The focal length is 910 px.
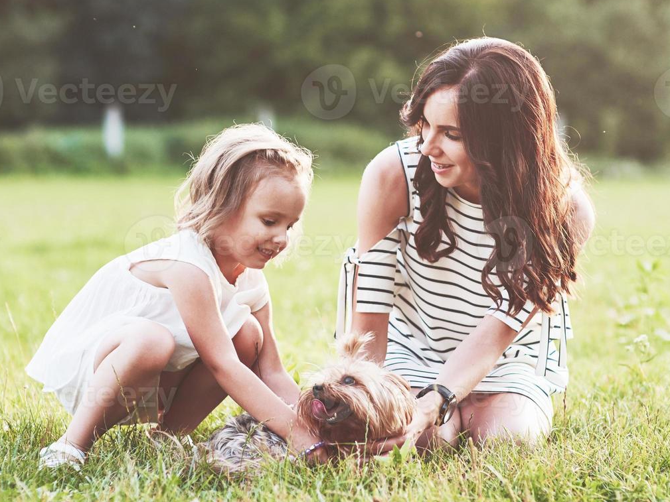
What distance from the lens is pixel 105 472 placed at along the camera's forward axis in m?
2.87

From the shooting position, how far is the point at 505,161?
3.11m

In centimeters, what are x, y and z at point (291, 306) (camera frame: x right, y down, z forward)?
(-28, 36, 582)

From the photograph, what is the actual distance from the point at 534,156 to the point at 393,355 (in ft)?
3.28

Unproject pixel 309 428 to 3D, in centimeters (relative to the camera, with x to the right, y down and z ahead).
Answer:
(-8, 56, 286)

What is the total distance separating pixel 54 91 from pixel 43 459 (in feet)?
92.8

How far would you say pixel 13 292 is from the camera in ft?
20.6

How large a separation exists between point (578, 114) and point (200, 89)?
1421 cm

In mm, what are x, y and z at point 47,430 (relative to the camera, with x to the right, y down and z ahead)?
(-1016, 637, 3246)

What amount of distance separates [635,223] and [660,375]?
7.89 metres

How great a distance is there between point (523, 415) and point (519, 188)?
0.81m

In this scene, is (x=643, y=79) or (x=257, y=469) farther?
(x=643, y=79)

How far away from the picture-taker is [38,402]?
11.7ft

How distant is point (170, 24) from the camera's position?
31596 mm

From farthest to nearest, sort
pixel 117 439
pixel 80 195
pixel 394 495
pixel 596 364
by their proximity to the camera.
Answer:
pixel 80 195 → pixel 596 364 → pixel 117 439 → pixel 394 495

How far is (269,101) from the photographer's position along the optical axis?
32903mm

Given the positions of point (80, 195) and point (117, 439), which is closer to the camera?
point (117, 439)

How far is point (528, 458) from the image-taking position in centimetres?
291

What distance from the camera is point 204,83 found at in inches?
1311

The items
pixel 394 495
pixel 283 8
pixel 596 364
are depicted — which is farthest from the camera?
pixel 283 8

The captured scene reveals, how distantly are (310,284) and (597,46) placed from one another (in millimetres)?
29908

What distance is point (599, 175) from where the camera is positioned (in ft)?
83.8

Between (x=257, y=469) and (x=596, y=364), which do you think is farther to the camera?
(x=596, y=364)
